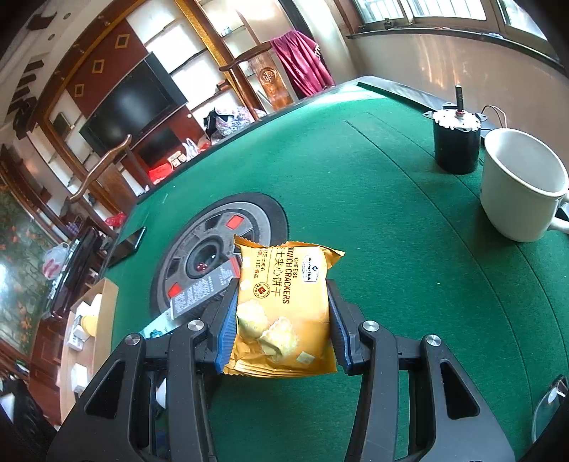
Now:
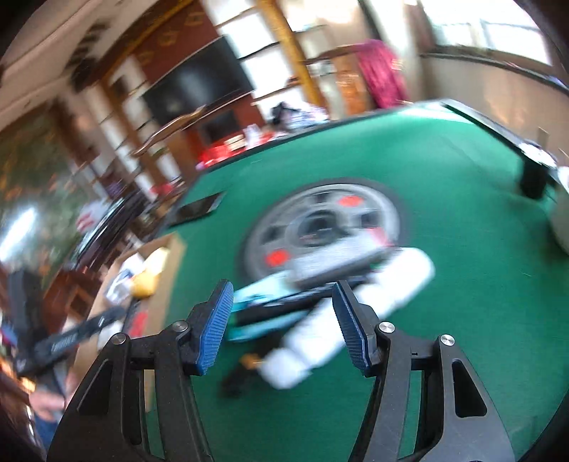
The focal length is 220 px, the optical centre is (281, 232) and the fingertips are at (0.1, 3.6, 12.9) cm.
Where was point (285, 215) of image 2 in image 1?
[184, 246]
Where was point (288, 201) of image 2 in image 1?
[188, 230]
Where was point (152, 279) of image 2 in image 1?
[94, 324]
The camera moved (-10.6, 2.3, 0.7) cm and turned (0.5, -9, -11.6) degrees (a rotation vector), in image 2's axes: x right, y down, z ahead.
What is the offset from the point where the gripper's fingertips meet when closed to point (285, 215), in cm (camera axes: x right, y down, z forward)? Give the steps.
In image 1: (184, 246)
Lens distortion: too large to triangulate
Depth: about 32.1 cm
Right of the camera = (x - centre x) * depth / focal length = (285 - 281) * 32.1 / 220 = 0.6 cm
Down from the camera = (y - centre y) * depth / focal length = (215 - 232) * 32.1 / 220 = -2.5 cm
Offset = (right, down, depth) - fingertips = (0.6, -2.5, 32.1) - (0.1, 3.6, 12.9) = (0.5, -6.1, 19.2) cm
Between the fingers? no
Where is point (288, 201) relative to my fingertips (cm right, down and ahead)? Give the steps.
In image 1: (188, 230)
Lens distortion: too large to triangulate
Depth: about 34.6 cm
Right of the camera = (x - centre x) * depth / focal length = (288 - 281) * 34.6 / 220 = 1.1 cm
Down from the camera = (y - centre y) * depth / focal length = (201 - 232) * 34.6 / 220 = -4.9 cm
Offset = (right, down, depth) - fingertips = (1.1, -4.9, 34.6) - (0.1, 3.6, 12.9) = (1.0, -8.5, 21.7) cm
Between the fingers? no
